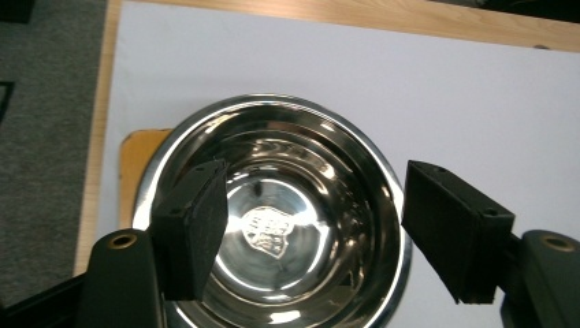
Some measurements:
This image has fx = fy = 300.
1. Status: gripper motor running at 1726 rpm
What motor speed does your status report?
My gripper motor is running at 1726 rpm.
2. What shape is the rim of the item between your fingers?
Round, like a circle.
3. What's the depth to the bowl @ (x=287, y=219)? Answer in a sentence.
From the lens, the bowl @ (x=287, y=219) is about 192 mm away.
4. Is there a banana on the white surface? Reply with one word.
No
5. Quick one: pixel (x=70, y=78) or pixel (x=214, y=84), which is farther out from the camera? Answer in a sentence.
Of pixel (x=214, y=84) and pixel (x=70, y=78), the one sitting further away is pixel (x=70, y=78).
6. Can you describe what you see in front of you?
A shiny metal bowl sits between my two black gripper fingers, partly covering a flat tan or orange-brown object. They are on a white surface with a wooden border, and grey carpet is visible to the left.
